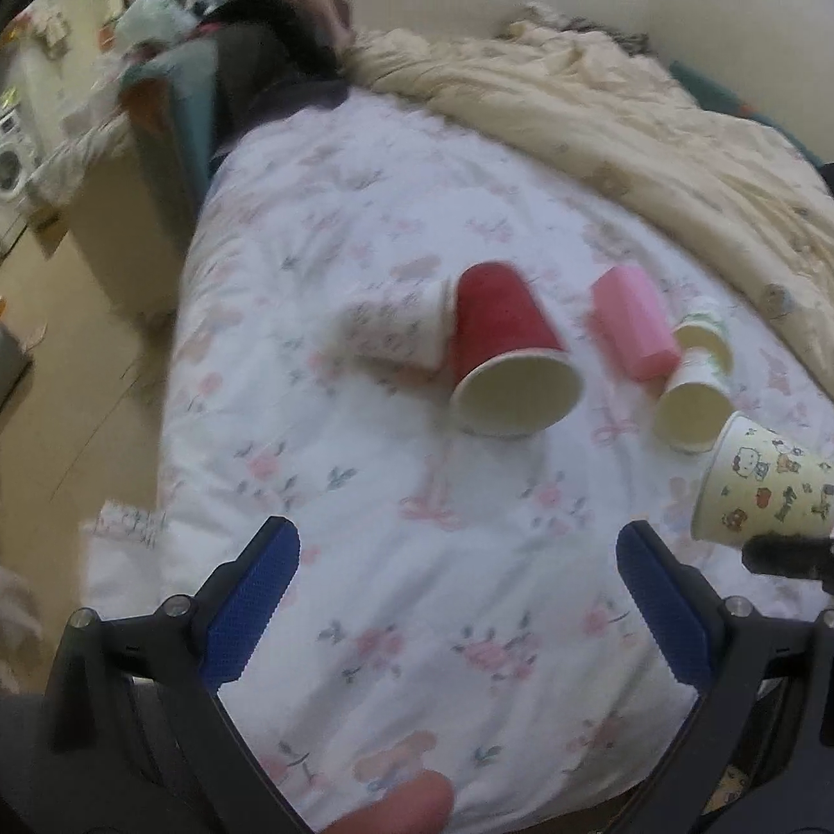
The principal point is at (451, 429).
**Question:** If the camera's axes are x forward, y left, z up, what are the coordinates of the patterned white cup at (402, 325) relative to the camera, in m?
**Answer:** (0.257, 0.036, 0.057)

